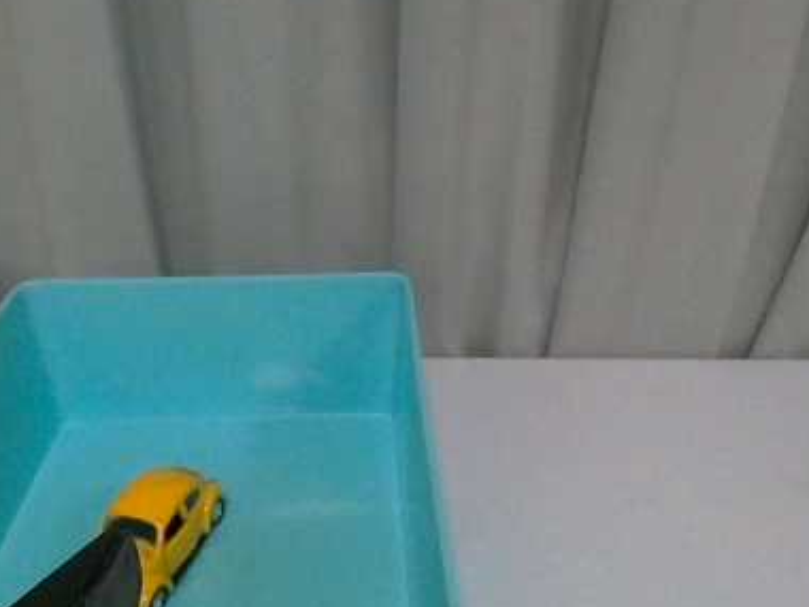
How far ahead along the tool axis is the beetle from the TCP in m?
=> 0.228 metres
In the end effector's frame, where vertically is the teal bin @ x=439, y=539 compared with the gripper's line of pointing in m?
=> 0.139 metres down
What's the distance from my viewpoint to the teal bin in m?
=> 0.304 metres
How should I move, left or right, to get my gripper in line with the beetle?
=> left
